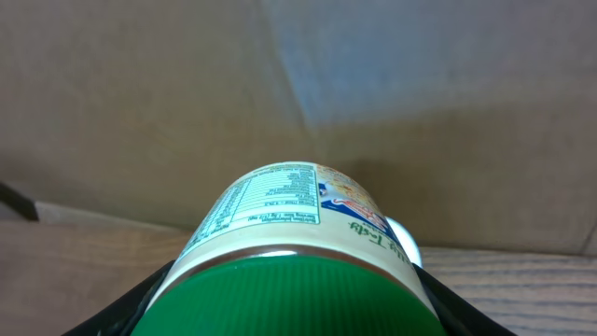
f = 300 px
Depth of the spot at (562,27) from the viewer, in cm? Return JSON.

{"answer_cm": 10.1}

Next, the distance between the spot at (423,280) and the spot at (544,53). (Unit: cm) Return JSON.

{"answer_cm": 9.6}

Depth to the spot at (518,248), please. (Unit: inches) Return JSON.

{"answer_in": 7.6}

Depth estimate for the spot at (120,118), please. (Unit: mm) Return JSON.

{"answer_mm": 211}

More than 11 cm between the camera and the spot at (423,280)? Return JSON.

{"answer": false}

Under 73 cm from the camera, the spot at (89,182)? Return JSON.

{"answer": true}

